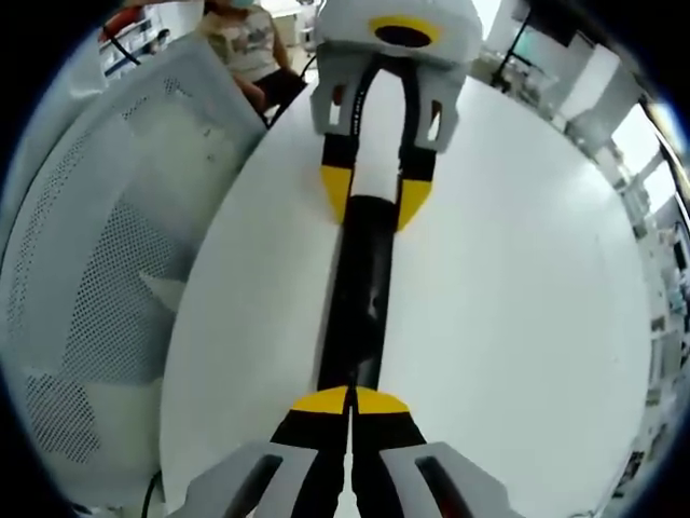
what depth is the remote at pixel <359, 290> at
I need it in cm.
Answer: 14.5
Pick the farther one: the spot at <347, 140> or the spot at <506, 362>.
Answer: spot at <506, 362>
Guess how far the spot at <511, 409> is from the lens. I need it in cm.
Answer: 13.6
Tell me how far into the scene the spot at <418, 286> sits, measured from the camera. I need it in cm.
Answer: 16.6
Let me check the distance from the remote at pixel <359, 290> to the spot at <347, 140>. I need it in cm.
Answer: 9.7
From where this photo was taken, how far away is the spot at <262, 358>? I need it in cm.
Answer: 14.0
Taking 6.1 centimeters as the threshold, is the spot at <204, 382> beyond it from the camera? (yes/no)
Answer: Yes.
